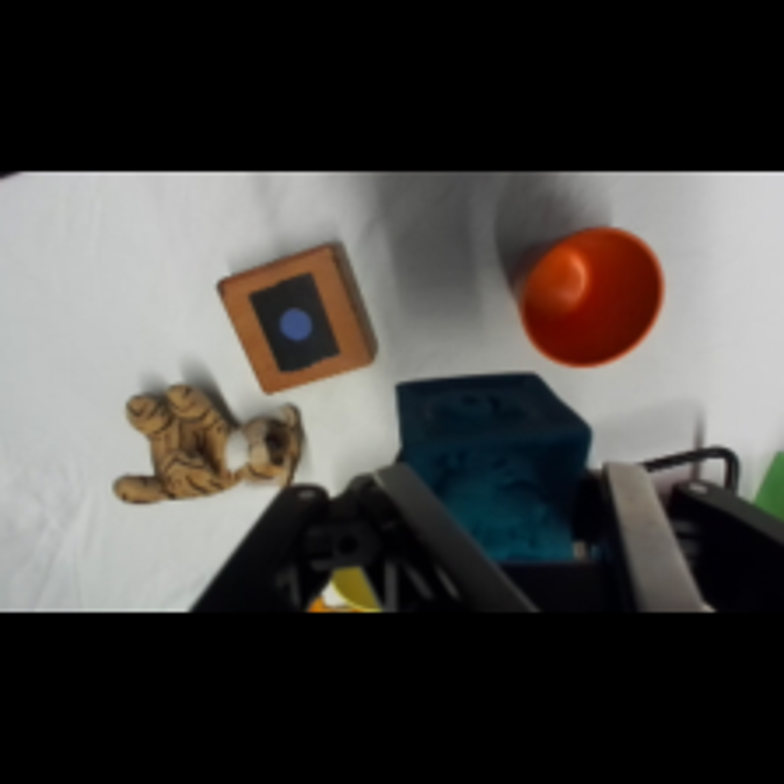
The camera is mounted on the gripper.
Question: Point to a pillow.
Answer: Not visible

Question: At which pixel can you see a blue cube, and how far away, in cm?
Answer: (491, 453), 12.1 centimeters

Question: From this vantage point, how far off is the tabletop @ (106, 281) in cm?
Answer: About 32.6 centimeters

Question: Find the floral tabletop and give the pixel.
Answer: No floral tabletop visible

